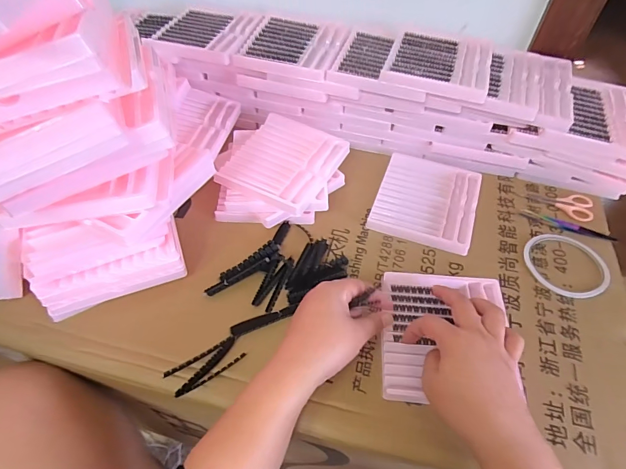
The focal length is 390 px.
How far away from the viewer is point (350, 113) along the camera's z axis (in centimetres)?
57.6

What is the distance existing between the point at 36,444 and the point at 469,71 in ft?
2.114

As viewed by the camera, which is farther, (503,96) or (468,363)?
(503,96)

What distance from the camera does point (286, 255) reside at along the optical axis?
1.602 ft

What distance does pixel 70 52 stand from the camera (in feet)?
0.809

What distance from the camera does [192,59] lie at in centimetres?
56.5

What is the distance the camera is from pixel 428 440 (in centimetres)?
36.7

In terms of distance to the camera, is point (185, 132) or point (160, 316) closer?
point (160, 316)

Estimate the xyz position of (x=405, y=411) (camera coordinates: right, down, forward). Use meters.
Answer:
(0.091, 0.174, 0.382)

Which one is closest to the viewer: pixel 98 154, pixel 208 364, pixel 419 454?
pixel 98 154

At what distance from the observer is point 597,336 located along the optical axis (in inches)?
16.54

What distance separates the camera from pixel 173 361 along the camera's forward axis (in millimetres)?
411

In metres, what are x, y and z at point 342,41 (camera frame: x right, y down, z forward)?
(0.044, -0.285, 0.572)

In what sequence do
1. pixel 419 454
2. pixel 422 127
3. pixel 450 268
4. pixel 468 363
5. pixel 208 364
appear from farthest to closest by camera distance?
1. pixel 422 127
2. pixel 450 268
3. pixel 208 364
4. pixel 419 454
5. pixel 468 363

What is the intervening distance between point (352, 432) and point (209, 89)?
1.674ft

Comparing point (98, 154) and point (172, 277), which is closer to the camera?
point (98, 154)

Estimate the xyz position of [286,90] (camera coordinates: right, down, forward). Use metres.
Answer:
(-0.038, -0.208, 0.562)

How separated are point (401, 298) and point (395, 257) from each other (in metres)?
0.059

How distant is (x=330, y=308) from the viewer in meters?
0.372

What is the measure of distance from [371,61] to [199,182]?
0.305 metres

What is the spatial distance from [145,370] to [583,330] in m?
0.471

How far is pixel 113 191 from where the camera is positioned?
354 millimetres

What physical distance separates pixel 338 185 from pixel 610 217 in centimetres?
120.5
